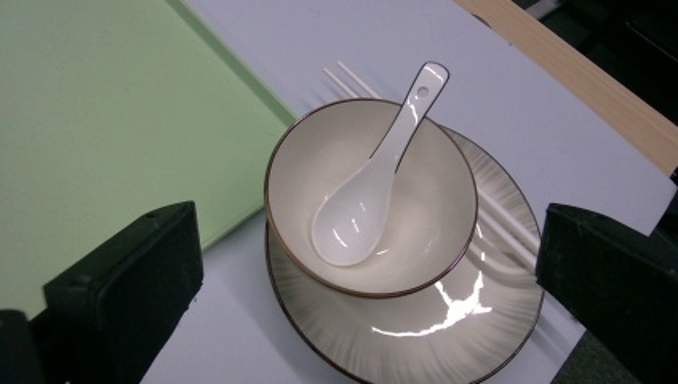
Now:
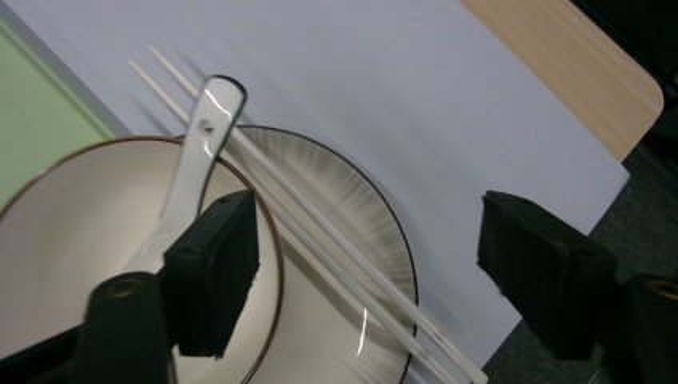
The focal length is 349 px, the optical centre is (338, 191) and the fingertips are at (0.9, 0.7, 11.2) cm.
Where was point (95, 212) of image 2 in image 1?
[315, 156]
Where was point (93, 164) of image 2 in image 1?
[330, 117]
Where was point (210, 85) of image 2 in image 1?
[428, 65]
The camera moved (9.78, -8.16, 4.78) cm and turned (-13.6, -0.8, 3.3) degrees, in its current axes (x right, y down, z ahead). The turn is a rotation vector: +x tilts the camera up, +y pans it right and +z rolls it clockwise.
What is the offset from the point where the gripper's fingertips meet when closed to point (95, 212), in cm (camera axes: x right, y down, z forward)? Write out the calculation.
In image 1: (315, 156)
Lens distortion: small
With the camera's turn undone = (315, 156) rotated by (13.6, 0.8, -3.3) degrees = (314, 70)
Parallax in x = 314 - 95 = 219 px
Pixels from centre = 314 - 338 = -24 px
Depth = (focal length * move right - pixels from centre * move ahead) / parallax = (349 * 9.78 - (-24) * 4.78) / 219 = (3413.22 - (-114.72)) / 219 = 3527.94 / 219 = 16.1 cm
Right of the camera = (x - centre x) * depth / focal length = (95 - 338) * 16.1 / 349 = -11.2 cm
Down from the camera = (y - centre y) * depth / focal length = (212 - 191) * 16.1 / 349 = 1.0 cm
Offset = (right, down, depth) - fingertips = (-11.2, 1.0, 16.1) - (0.9, 0.7, 11.2) = (-12.1, 0.3, 4.9) cm
Between the fingers? no
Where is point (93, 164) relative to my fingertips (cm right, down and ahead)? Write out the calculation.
In image 1: (330, 117)
Lens distortion: small
With the camera's turn undone = (330, 117) rotated by (13.6, 0.8, -3.3) degrees = (327, 25)
Parallax in x = 327 - 93 = 234 px
Pixels from centre = 327 - 338 = -11 px
Depth = (focal length * move right - pixels from centre * move ahead) / parallax = (349 * 9.78 - (-11) * 4.78) / 234 = (3413.22 - (-52.58)) / 234 = 3465.8 / 234 = 14.8 cm
Right of the camera = (x - centre x) * depth / focal length = (93 - 338) * 14.8 / 349 = -10.4 cm
Down from the camera = (y - centre y) * depth / focal length = (164 - 191) * 14.8 / 349 = -1.1 cm
Offset = (right, down, depth) - fingertips = (-10.4, -1.1, 14.8) - (0.9, 0.7, 11.2) = (-11.3, -1.8, 3.6) cm
Between the fingers? no
